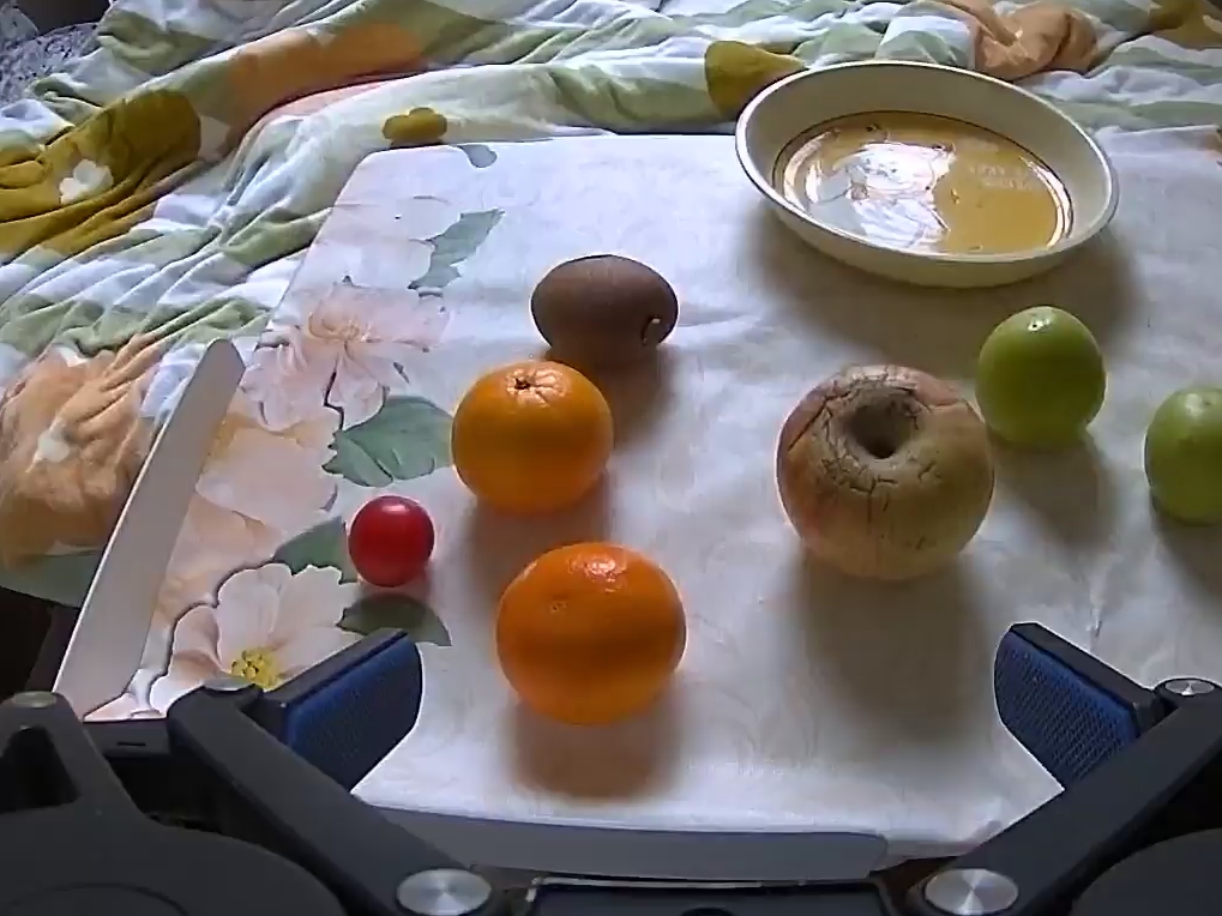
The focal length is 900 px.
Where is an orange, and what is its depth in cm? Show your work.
Location: (589, 625)
Edge pixels: (495, 634), (684, 634)
Apparent size = 684 - 495 = 189 px
Real size ≈ 5.6 cm
Distance from the camera = focal length · real size / apparent size = 900 · 5.6 / 189 = 26.7 cm
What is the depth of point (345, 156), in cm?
78.4
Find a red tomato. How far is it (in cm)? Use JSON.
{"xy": [390, 538], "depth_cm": 29.5}
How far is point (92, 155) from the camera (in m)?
0.818
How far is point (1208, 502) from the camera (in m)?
0.297
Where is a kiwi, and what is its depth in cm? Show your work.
Location: (602, 312)
Edge pixels: (536, 321), (675, 298)
Apparent size = √((675 - 536)² + (321 - 298)²) = 141 px
Real size ≈ 5.7 cm
Distance from the camera = focal length · real size / apparent size = 900 · 5.7 / 141 = 36.4 cm
